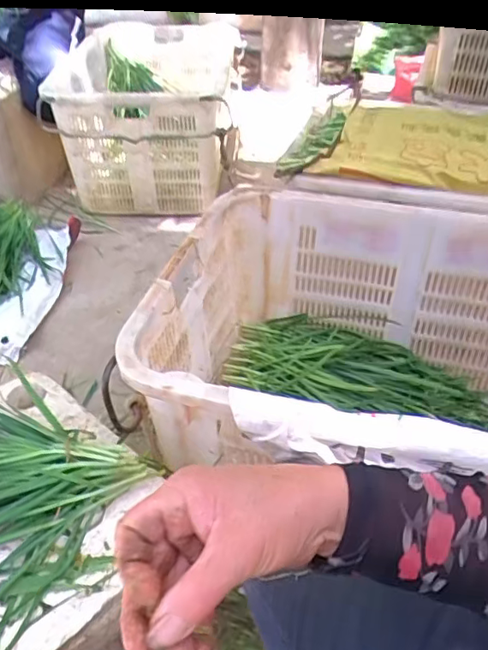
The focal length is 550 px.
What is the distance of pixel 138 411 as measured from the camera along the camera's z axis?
707mm

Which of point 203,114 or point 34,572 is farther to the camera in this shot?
point 203,114

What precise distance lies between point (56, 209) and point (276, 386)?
94.4cm

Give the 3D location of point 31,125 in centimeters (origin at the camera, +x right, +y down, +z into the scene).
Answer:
(-55.1, -51.7, 141.6)

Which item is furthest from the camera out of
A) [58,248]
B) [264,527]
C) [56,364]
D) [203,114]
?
[58,248]

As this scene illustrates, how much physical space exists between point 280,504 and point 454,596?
0.139 metres

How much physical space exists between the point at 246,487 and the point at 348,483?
0.062 meters

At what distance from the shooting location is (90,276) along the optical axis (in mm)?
1303

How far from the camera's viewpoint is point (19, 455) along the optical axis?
24.41 inches

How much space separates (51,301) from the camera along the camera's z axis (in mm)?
1210

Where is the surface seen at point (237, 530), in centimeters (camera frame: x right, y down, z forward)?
(-0.3, 10.5, 27.7)

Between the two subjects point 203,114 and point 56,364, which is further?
point 203,114

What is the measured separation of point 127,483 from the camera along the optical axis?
0.631 m

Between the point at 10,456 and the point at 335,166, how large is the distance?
68.9 centimetres

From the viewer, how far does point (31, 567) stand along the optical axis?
1.866 ft

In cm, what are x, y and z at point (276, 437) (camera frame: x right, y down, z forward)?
(3.3, 11.4, 55.5)

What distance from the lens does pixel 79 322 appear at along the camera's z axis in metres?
1.174

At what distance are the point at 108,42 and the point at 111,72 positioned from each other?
79 mm

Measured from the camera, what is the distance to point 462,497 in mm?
329

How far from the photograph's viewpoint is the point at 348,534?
0.313 metres

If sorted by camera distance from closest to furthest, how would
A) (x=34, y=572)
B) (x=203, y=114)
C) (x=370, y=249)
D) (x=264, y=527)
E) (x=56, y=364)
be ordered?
(x=264, y=527) < (x=34, y=572) < (x=370, y=249) < (x=56, y=364) < (x=203, y=114)

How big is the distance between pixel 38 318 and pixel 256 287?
19.05 inches

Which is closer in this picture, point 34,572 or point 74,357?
point 34,572
